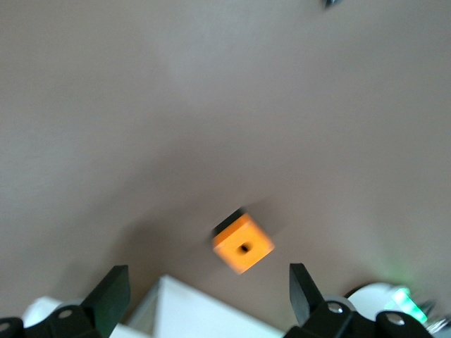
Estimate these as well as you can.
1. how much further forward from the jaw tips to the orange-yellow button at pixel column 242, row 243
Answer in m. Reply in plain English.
The orange-yellow button at pixel column 242, row 243 is 0.310 metres ahead.
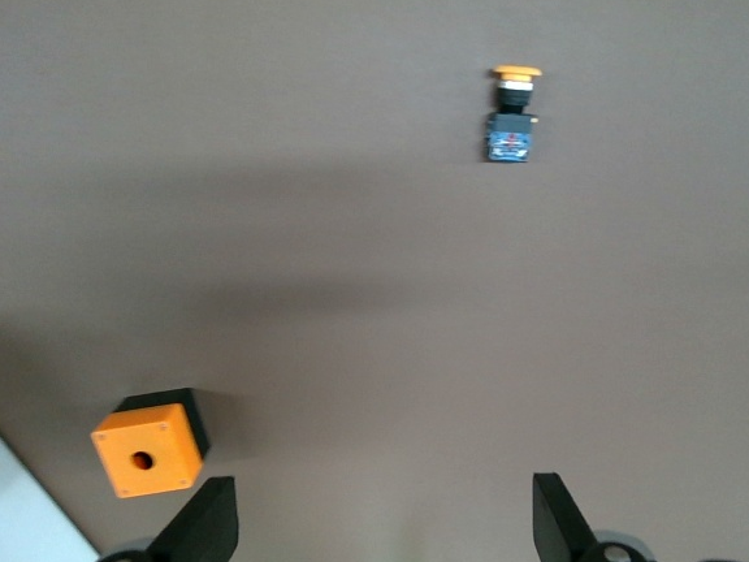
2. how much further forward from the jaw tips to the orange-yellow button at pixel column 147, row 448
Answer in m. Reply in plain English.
The orange-yellow button at pixel column 147, row 448 is 0.300 metres ahead.
